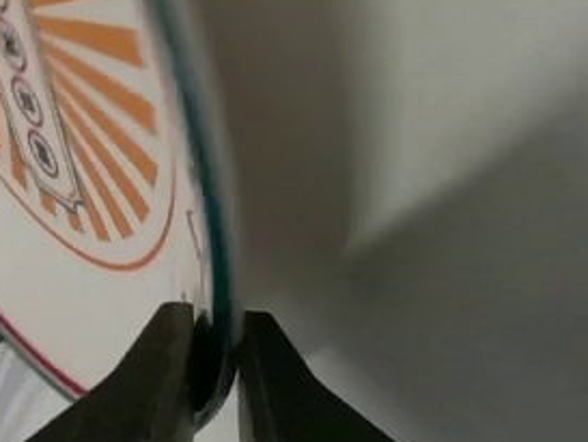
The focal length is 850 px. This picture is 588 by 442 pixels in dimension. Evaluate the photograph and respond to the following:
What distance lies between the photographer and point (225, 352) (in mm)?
136

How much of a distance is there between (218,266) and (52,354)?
0.123 metres

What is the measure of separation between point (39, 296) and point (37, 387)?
3.20 inches

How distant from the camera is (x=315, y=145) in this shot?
0.133 meters

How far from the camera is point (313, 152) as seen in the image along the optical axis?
0.439ft

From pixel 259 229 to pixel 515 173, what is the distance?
5.7 cm

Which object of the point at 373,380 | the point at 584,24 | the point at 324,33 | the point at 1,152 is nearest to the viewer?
the point at 584,24

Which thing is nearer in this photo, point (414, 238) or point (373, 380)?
point (414, 238)

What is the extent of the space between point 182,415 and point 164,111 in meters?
0.056

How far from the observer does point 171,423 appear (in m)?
0.100

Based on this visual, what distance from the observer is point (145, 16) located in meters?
0.138

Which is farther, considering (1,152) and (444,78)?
(1,152)

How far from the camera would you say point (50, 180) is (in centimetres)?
19.4

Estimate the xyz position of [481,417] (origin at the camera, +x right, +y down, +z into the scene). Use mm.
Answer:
(29, 30, 133)

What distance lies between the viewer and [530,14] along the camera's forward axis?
0.318 feet

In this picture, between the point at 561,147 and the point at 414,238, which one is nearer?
the point at 561,147

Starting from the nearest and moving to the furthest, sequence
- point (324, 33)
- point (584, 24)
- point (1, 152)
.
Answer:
point (584, 24) < point (324, 33) < point (1, 152)

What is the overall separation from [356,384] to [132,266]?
0.058 m

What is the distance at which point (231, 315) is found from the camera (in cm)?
13.4

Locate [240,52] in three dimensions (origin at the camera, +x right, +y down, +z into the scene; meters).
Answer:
(-0.009, -0.027, 0.135)

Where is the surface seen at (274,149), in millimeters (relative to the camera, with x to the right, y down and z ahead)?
(-3, -12, 140)

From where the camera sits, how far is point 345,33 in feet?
0.387

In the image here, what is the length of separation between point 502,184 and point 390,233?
0.077 feet
